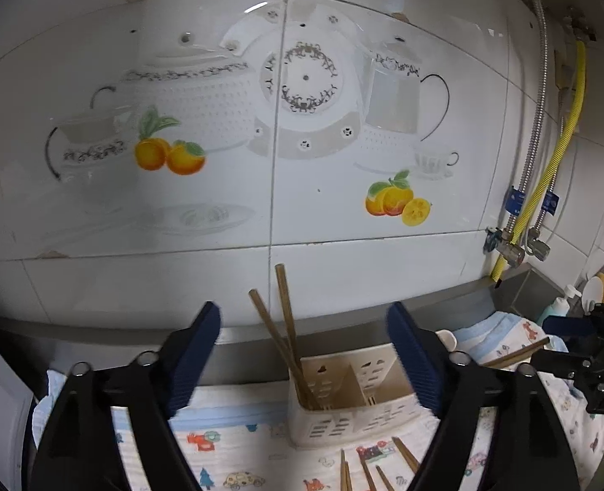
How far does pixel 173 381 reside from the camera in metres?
0.073

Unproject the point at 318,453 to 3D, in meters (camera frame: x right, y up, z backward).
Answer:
(0.020, -0.266, -0.252)

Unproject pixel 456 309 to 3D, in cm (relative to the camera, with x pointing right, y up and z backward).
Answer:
(27.9, -11.8, -40.0)

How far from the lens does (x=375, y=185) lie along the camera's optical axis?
10.31 inches

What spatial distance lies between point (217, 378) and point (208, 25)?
39.3cm

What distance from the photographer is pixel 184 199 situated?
0.215 metres

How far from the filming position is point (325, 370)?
0.819ft

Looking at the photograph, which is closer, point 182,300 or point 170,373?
point 170,373

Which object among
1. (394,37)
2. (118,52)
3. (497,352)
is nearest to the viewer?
(118,52)

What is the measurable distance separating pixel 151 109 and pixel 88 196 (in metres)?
0.103

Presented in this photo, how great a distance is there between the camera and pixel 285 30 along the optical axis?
163mm

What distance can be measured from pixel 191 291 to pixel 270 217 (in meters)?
0.121

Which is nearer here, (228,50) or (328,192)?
(228,50)

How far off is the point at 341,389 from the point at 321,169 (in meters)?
0.247

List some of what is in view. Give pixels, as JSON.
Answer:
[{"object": "cream slotted utensil caddy", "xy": [356, 403]}]

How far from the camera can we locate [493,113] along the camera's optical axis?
0.832 ft

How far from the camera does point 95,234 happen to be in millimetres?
201

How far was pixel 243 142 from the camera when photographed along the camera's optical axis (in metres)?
0.206
